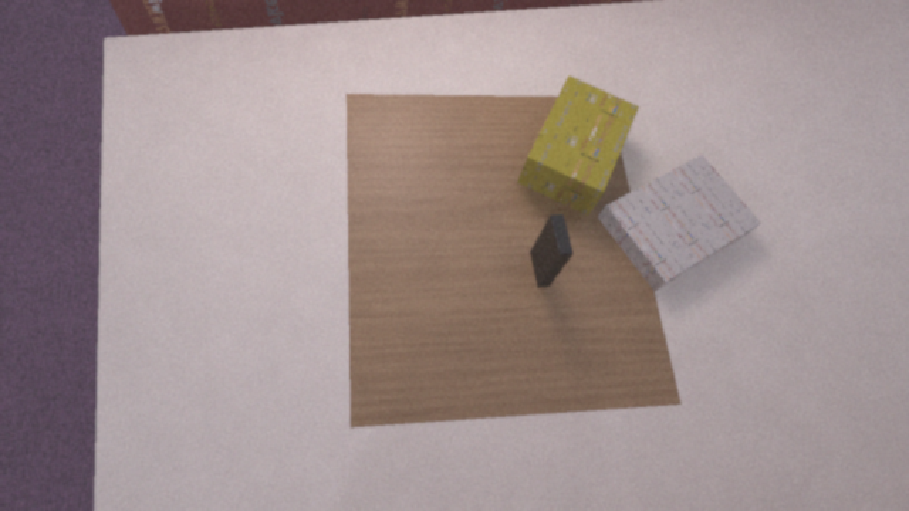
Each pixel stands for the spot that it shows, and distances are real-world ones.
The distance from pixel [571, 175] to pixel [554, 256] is 0.12 m.
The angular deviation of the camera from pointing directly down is 25°.
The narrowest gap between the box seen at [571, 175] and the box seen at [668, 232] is 0.01 m.
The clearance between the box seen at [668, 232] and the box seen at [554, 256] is 0.09 m.
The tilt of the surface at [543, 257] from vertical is 0°.
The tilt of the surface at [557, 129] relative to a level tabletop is 0°.
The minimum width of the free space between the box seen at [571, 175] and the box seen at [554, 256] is 0.07 m.
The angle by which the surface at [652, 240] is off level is 0°.
